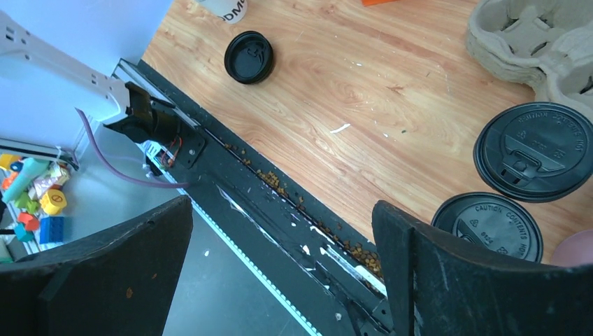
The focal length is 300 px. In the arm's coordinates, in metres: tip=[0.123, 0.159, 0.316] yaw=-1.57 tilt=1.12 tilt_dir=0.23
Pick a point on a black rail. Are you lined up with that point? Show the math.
Black rail: at (280, 210)
Going straight down, the gripper lands at: (384, 217)
Gap right in the picture ~ -0.168 m
Gap up in the picture ~ 0.015 m
Picture right, in the arm's axes = (cos(yaw), sin(yaw)) = (cos(-1.57), sin(-1.57)) = (0.001, -1.000)
Picture up, in the arm's axes = (-sin(yaw), cos(yaw)) = (1.000, 0.001)
Move = gap right * picture right + gap up * picture up = -0.168 * (0.001, -1.000) + 0.015 * (1.000, 0.001) = (0.015, 0.168) m
New position = tip + move = (0.123, 0.159) + (0.015, 0.168) = (0.138, 0.327) m
Length of the move = sqrt(0.015**2 + 0.168**2) = 0.169 m
Lined up (within 0.02 m)? 0.169 >= 0.02, so no
